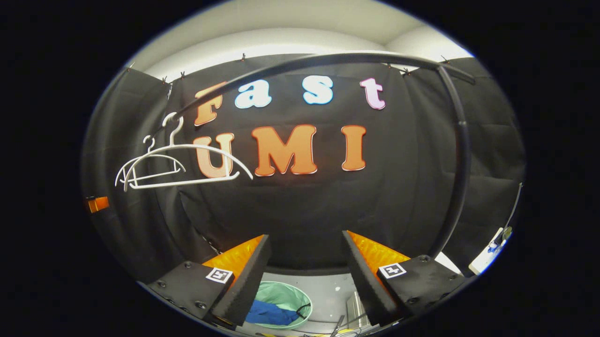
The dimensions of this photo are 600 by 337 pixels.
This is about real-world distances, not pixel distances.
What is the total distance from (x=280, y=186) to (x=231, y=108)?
2.106 ft

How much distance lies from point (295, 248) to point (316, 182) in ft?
2.12

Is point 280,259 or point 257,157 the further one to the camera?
point 280,259

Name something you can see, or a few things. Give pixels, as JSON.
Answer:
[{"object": "clothes", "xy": [269, 312]}, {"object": "rail", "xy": [328, 59]}, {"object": "hamper", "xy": [286, 295]}]

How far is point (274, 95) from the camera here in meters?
0.80

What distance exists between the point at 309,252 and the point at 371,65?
178.8 cm

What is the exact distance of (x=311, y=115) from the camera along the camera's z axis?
0.84m

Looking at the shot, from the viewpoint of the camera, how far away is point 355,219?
1.03m

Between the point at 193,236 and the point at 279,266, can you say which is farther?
the point at 279,266

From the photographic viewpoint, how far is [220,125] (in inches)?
31.64

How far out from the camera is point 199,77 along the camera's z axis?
2.249ft

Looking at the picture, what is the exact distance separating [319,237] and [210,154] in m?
1.02

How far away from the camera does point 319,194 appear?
3.143 feet

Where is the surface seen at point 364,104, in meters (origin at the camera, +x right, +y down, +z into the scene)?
(0.421, -0.515, 0.848)

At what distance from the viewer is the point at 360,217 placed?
1.02 m

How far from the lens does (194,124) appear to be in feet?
2.55

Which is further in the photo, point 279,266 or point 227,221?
point 279,266

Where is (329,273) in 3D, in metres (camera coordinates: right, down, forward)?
(0.294, 1.211, 1.228)
